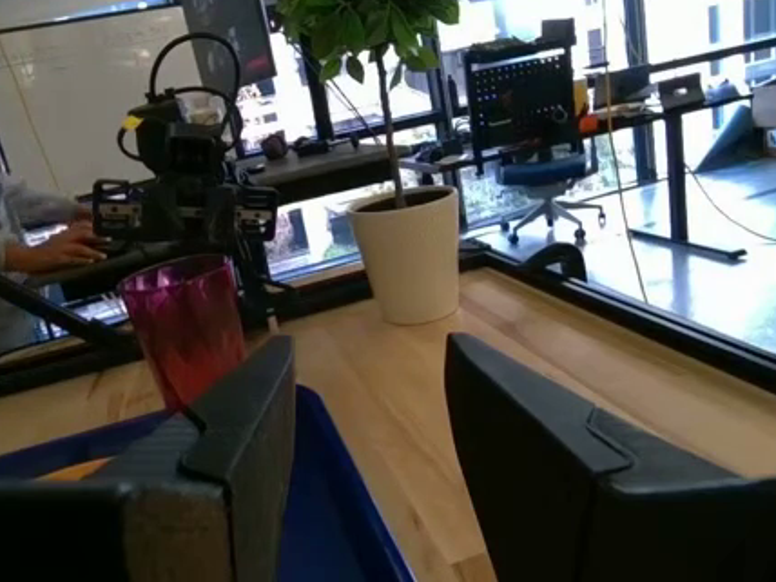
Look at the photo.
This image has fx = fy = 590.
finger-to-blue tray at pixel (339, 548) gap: 30 cm.
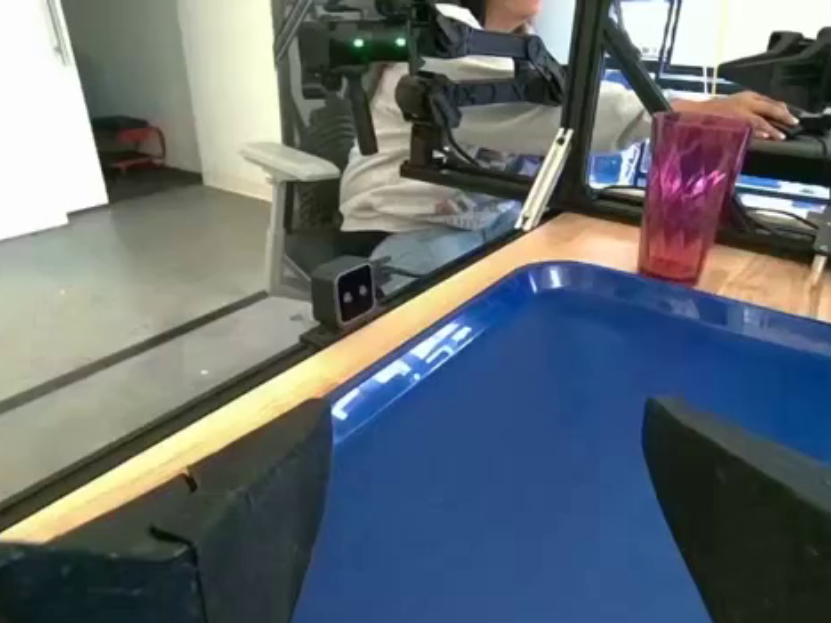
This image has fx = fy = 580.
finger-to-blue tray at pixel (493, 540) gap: 21 cm.
